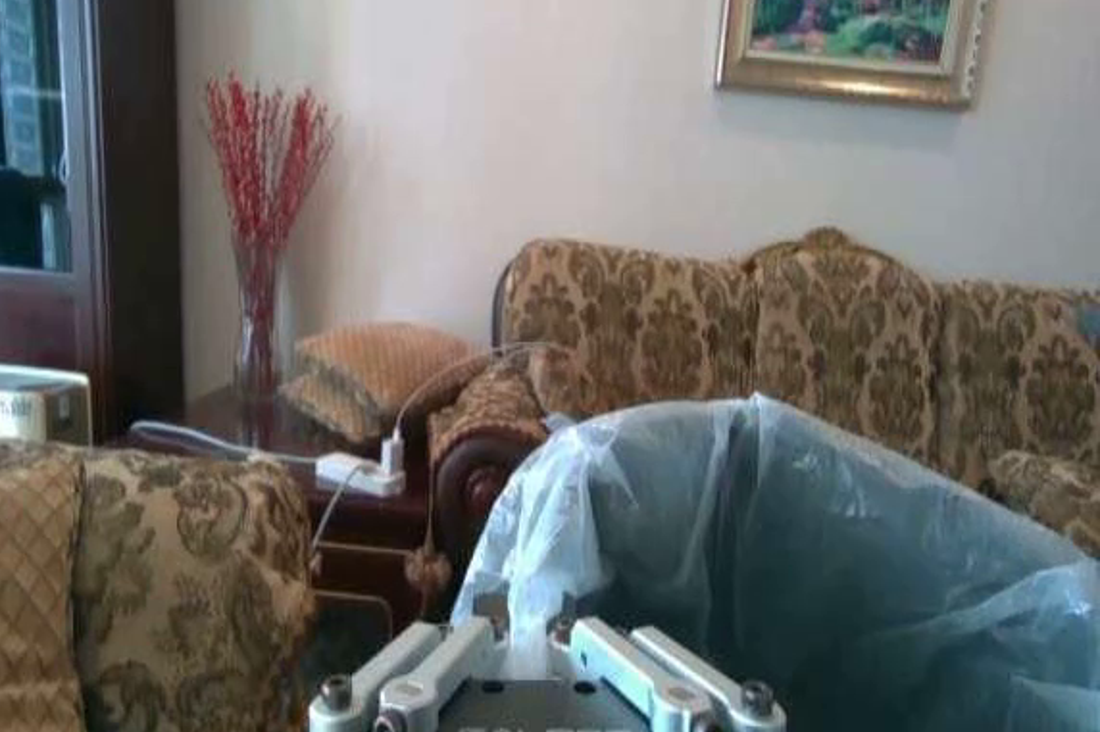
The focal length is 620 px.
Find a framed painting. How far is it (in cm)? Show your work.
Position in the image: (854, 16)
Opposite edges: (726, 0), (981, 21)
Size in the image = sqrt((981 - 726)^2 + (21 - 0)^2) = 256 px
Real size: about 76.7 cm
Depth = focal length * real size / size in the image = 620 * 76.7 / 256 = 185.8 cm
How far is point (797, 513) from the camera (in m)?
0.249
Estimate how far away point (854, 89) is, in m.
1.945
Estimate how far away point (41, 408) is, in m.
1.477
